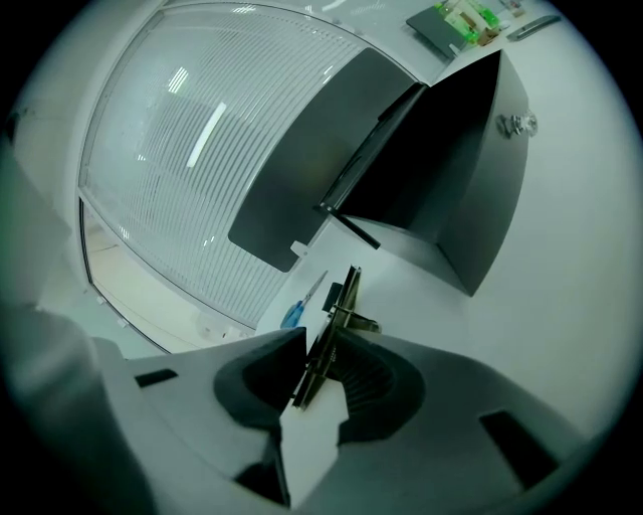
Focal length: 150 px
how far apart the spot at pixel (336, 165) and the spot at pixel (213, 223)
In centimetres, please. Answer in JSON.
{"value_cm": 44.6}
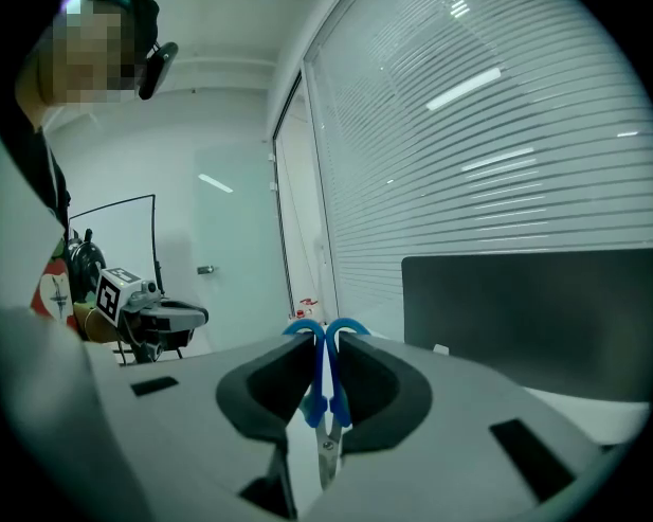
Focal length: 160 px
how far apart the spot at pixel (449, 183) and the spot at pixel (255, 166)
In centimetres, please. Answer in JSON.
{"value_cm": 169.2}
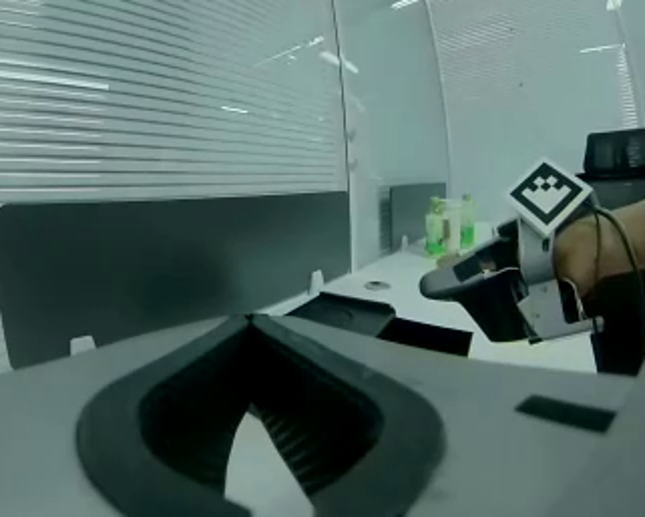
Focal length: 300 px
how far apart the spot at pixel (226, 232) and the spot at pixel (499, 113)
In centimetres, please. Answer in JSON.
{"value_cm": 191.1}
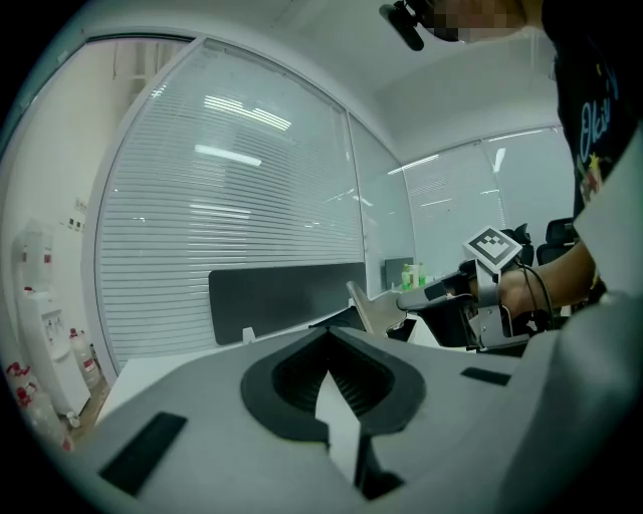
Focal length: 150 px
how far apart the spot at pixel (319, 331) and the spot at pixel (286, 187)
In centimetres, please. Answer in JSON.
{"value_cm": 66.3}
